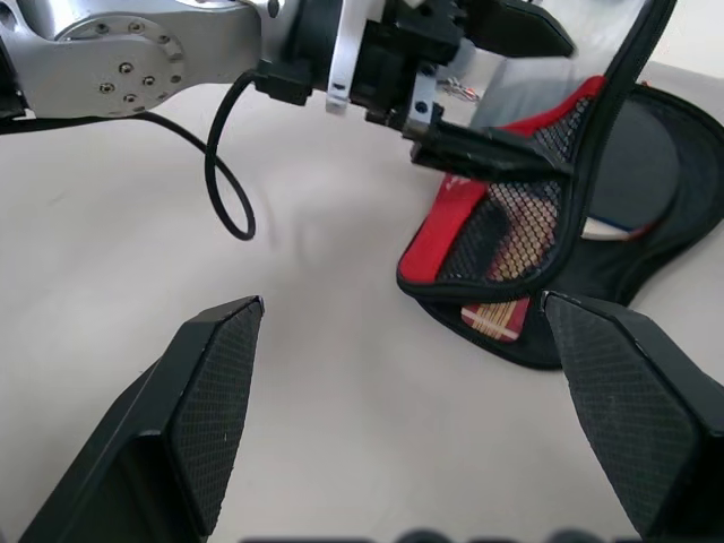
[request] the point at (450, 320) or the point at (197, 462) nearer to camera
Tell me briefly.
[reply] The point at (197, 462) is the nearer one.
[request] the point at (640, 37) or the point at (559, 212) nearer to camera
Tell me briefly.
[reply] The point at (640, 37) is the nearer one.
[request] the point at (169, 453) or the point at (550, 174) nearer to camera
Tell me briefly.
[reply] The point at (169, 453) is the nearer one.
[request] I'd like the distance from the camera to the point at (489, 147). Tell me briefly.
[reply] Roughly 8.5 inches from the viewpoint.
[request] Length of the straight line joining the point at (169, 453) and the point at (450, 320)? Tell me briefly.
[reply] It comes to 8.3 inches.
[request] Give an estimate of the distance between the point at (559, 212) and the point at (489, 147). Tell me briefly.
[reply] My estimate is 2.1 inches.
